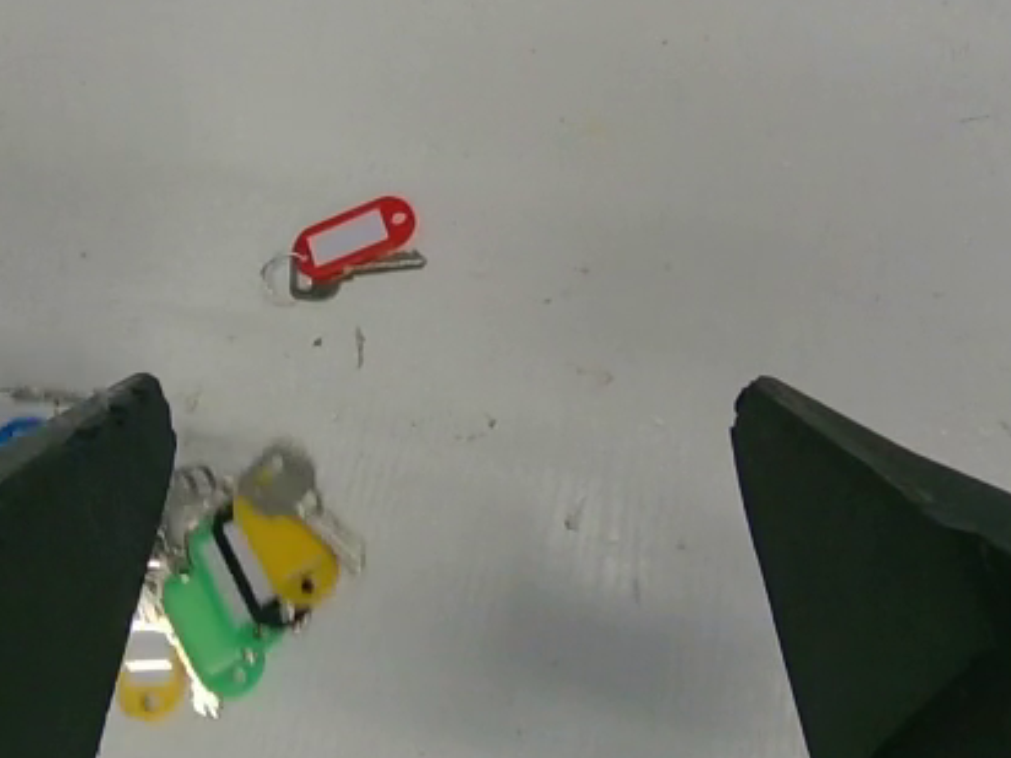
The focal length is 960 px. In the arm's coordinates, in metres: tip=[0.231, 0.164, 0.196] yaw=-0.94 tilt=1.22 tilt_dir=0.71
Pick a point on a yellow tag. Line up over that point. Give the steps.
Yellow tag: pixel (298, 562)
Going straight down, the gripper lands at: (573, 512)
Gap right in the picture: about -0.096 m
Gap up in the picture: about -0.016 m
Picture right, in the arm's axes = (cos(yaw), sin(yaw)) = (cos(-0.94), sin(-0.94)) = (0.590, -0.808)
Picture up, in the arm's axes = (-sin(yaw), cos(yaw)) = (0.808, 0.590)
Move = gap right * picture right + gap up * picture up = -0.096 * (0.590, -0.808) + (-0.016) * (0.808, 0.590) = (-0.070, 0.068) m
Goal = tip + move = (0.231, 0.164) + (-0.070, 0.068) = (0.161, 0.232) m
Length of the move = sqrt((-0.070)^2 + 0.068^2) = 0.098 m
Lined up already (within 0.02 m)? 0.098 >= 0.02, so no
